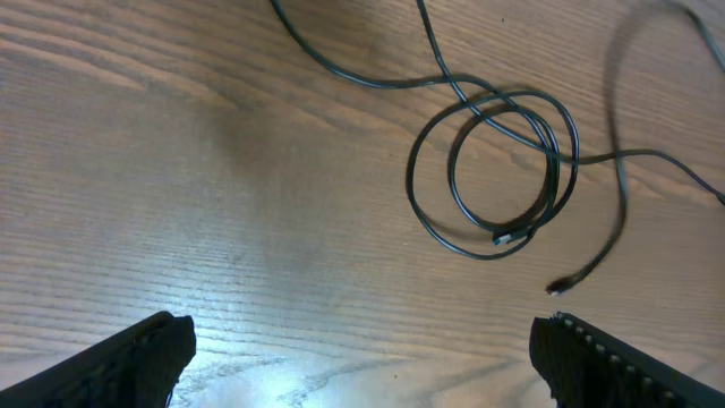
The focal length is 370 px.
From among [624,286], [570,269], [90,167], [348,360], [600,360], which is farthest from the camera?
[624,286]

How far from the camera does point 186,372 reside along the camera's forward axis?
263 mm

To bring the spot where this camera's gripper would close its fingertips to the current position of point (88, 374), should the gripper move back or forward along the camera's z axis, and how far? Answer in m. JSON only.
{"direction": "back", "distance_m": 0.032}

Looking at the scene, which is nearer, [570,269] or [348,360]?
[348,360]

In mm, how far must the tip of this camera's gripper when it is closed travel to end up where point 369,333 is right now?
221

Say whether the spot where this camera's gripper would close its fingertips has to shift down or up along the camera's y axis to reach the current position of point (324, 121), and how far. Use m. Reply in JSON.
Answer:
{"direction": "up", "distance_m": 0.098}

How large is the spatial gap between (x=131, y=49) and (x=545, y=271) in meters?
0.39

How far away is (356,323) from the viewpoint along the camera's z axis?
300 mm

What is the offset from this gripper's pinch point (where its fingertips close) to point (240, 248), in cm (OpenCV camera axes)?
(-9.1, -0.1, 17.6)

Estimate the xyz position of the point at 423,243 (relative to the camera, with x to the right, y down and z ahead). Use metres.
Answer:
(0.049, 0.033, 0.316)

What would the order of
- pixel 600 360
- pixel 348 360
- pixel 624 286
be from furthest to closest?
pixel 624 286
pixel 348 360
pixel 600 360

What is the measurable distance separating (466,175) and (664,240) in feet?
0.87

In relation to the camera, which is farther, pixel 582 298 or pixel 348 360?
pixel 582 298

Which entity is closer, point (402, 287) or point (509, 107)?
point (402, 287)

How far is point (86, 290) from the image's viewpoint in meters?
0.24

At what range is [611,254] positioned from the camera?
0.38 m

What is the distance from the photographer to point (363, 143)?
29.7cm

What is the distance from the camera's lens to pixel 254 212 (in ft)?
0.90

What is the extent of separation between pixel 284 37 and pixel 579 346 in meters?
0.27

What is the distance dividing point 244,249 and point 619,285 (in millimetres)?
380

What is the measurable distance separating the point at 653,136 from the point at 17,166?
21.94 inches

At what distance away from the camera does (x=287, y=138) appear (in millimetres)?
278

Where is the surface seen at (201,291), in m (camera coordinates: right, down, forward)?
(-0.118, 0.063, 0.264)

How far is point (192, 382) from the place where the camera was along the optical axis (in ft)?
0.87

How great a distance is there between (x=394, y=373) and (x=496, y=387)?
0.352ft

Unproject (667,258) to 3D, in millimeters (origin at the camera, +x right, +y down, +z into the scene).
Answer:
(338, 61, 407)

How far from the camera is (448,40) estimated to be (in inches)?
12.47
